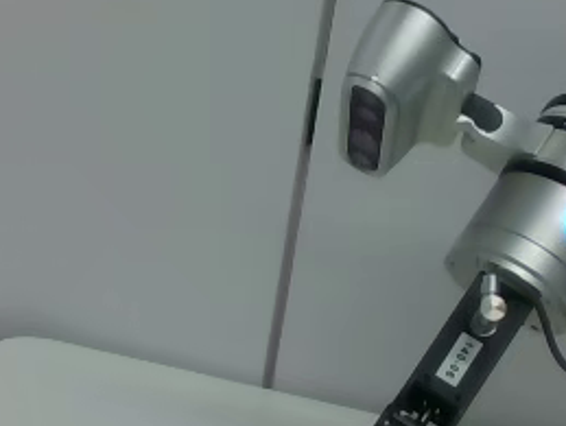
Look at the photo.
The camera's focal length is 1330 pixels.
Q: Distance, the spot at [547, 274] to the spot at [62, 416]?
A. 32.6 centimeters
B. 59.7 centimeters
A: A
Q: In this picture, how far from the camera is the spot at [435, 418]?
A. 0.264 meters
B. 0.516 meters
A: B
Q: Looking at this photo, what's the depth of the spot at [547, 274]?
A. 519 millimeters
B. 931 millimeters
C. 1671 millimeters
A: A
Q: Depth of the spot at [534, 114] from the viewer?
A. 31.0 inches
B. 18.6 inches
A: A
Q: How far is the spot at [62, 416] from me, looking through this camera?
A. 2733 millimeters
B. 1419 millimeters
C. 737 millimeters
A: C
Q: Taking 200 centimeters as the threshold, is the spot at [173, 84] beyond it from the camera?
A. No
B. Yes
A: A
